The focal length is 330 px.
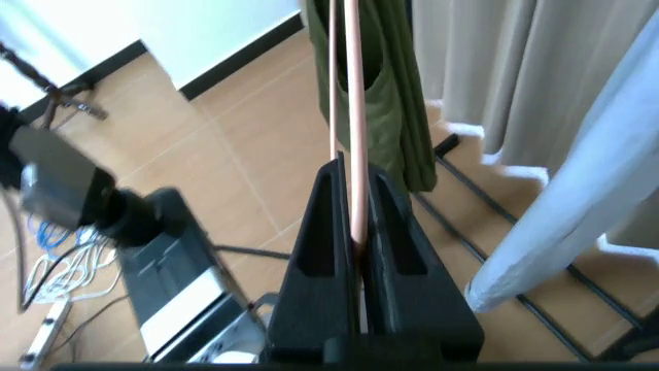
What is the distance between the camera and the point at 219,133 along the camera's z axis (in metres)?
1.661

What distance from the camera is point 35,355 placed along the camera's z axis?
1196 millimetres

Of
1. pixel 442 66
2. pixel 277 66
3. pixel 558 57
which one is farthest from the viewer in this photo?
pixel 277 66

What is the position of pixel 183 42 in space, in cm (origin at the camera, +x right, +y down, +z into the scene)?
(-76.0, -75.6, 175.1)

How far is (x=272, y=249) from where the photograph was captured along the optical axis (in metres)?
1.261

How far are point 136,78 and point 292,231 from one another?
1.689 m

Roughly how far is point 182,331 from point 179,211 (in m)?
0.199

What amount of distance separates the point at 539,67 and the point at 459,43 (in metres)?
0.219

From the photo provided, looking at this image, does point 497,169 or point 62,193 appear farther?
point 497,169

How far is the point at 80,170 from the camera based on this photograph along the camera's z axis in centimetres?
43.3

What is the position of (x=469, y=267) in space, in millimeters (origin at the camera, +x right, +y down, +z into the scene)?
(432, 249, 1016)

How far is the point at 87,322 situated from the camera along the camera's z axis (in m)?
1.276

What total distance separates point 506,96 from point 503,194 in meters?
0.321

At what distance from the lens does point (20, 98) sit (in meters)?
2.156

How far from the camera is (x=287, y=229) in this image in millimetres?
1285

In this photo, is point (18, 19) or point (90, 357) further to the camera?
point (18, 19)

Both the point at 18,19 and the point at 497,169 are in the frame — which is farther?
the point at 18,19

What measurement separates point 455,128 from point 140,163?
156.1 cm

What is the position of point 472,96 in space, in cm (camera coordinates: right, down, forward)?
(45.5, -28.2, 104.7)

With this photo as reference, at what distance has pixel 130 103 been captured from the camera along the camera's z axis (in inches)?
81.51

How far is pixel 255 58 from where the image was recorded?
185.9cm

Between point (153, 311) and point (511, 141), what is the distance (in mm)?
1068

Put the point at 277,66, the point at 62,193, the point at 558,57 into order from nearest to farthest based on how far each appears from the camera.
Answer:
1. the point at 62,193
2. the point at 558,57
3. the point at 277,66
